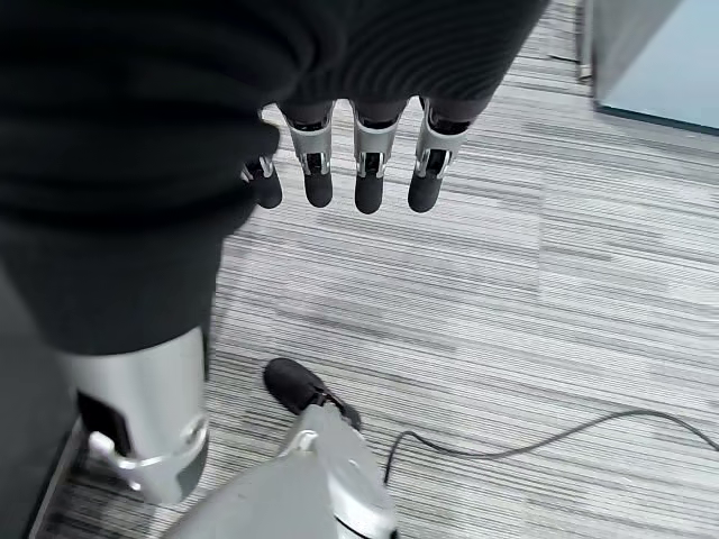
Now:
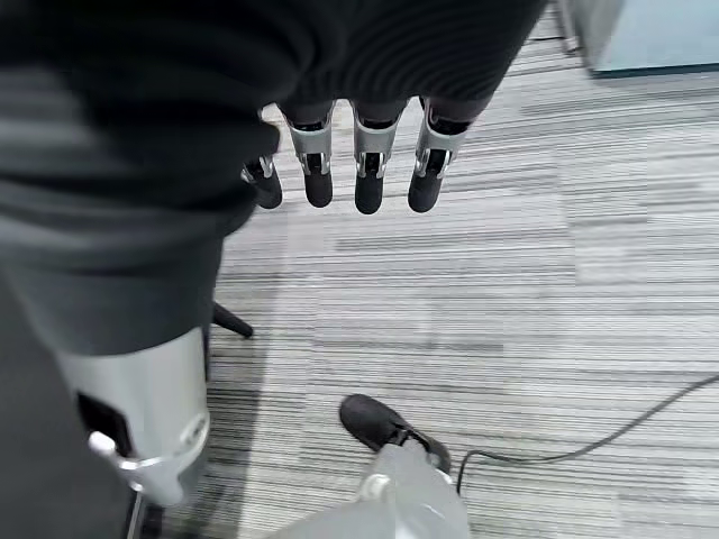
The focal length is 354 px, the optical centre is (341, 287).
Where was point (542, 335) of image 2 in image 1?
[493, 345]
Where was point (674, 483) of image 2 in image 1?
[577, 496]
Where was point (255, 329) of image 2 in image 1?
[219, 286]
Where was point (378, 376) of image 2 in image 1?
[334, 356]
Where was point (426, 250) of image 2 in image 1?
[404, 243]
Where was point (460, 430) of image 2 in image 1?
[400, 419]
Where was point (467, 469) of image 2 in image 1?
[399, 455]
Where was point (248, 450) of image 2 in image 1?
hidden
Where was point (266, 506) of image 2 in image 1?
hidden
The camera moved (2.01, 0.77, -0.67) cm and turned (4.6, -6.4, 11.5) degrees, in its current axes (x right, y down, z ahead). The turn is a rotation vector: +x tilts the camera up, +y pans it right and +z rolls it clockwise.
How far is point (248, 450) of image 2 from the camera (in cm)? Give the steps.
In image 1: hidden, so can't triangulate
Estimated depth ≈ 58.6 cm
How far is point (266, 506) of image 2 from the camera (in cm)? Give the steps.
In image 1: hidden, so can't triangulate
Estimated depth ≈ 54.8 cm
